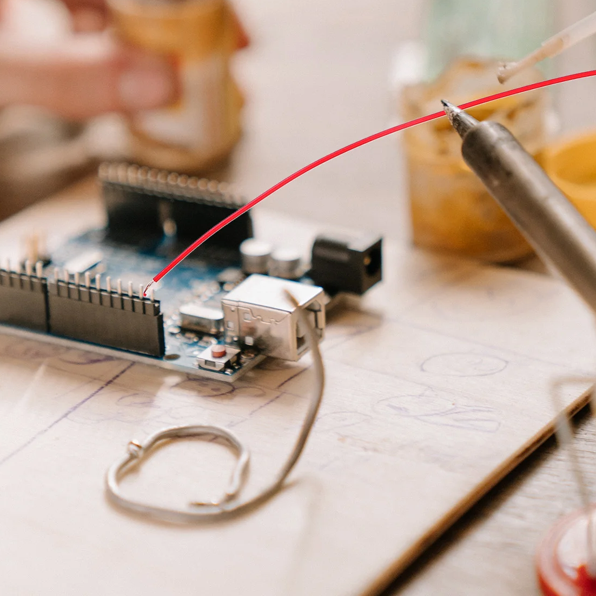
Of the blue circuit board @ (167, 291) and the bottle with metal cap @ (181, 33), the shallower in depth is the blue circuit board.
